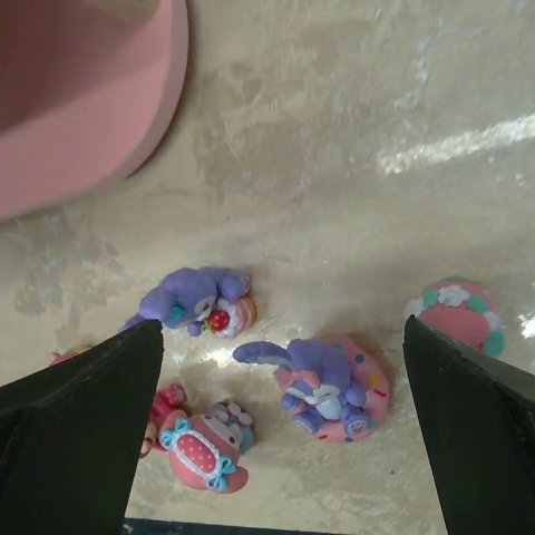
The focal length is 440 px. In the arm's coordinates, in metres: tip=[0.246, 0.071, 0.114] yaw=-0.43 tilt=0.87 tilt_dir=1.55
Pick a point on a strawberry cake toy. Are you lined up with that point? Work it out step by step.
Strawberry cake toy: pixel (456, 305)
Spot straight below the gripper: (363, 289)
Offset right in the picture ≈ 0.052 m
Offset up in the picture ≈ 0.002 m
Picture right, in the arm's axes = (cos(yaw), sin(yaw)) = (cos(-0.43), sin(-0.43)) = (0.909, -0.417)
Picture up, in the arm's axes = (-sin(yaw), cos(yaw)) = (0.417, 0.909)
Move = offset right × picture right + offset up × picture up = 0.052 × (0.909, -0.417) + 0.002 × (0.417, 0.909) = (0.048, -0.020) m
New position = tip + move = (0.246, 0.071) + (0.048, -0.020) = (0.294, 0.051) m
Distance to move = √(0.048² + (-0.020)²) = 0.052 m
Lined up (within 0.02 m)? 0.052 ≥ 0.02, so no
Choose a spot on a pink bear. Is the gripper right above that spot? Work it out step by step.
Pink bear: pixel (201, 443)
Spot straight below the gripper: (363, 289)
Offset right in the picture ≈ -0.077 m
Offset up in the picture ≈ -0.085 m
Picture right, in the arm's axes = (cos(yaw), sin(yaw)) = (cos(-0.43), sin(-0.43)) = (0.909, -0.417)
Picture up, in the arm's axes = (-sin(yaw), cos(yaw)) = (0.417, 0.909)
Move = offset right × picture right + offset up × picture up = -0.077 × (0.909, -0.417) + (-0.085) × (0.417, 0.909) = (-0.105, -0.045) m
New position = tip + move = (0.246, 0.071) + (-0.105, -0.045) = (0.141, 0.026) m
Distance to move = √((-0.105)² + (-0.045)²) = 0.114 m
Lined up (within 0.02 m)? 0.114 ≥ 0.02, so no
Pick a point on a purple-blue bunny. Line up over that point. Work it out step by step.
Purple-blue bunny: pixel (181, 301)
Spot straight below the gripper: (363, 289)
Offset right in the picture ≈ -0.081 m
Offset up in the picture ≈ -0.004 m
Picture right, in the arm's axes = (cos(yaw), sin(yaw)) = (cos(-0.43), sin(-0.43)) = (0.909, -0.417)
Picture up, in the arm's axes = (-sin(yaw), cos(yaw)) = (0.417, 0.909)
Move = offset right × picture right + offset up × picture up = -0.081 × (0.909, -0.417) + (-0.004) × (0.417, 0.909) = (-0.075, 0.030) m
New position = tip + move = (0.246, 0.071) + (-0.075, 0.030) = (0.171, 0.101) m
Distance to move = √((-0.075)² + 0.030²) = 0.081 m
Already lined up (within 0.02 m)? 0.081 ≥ 0.02, so no
